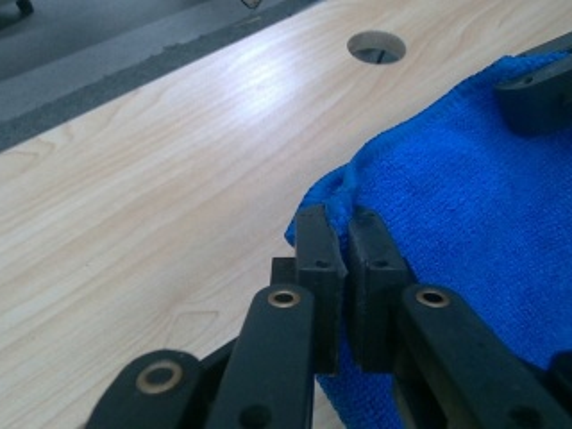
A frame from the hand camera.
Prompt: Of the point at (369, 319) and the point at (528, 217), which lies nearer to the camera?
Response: the point at (369, 319)

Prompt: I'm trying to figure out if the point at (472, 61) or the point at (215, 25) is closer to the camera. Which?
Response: the point at (472, 61)

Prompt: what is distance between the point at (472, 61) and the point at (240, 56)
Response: 190 mm

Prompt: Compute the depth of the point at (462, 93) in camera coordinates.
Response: 129 mm

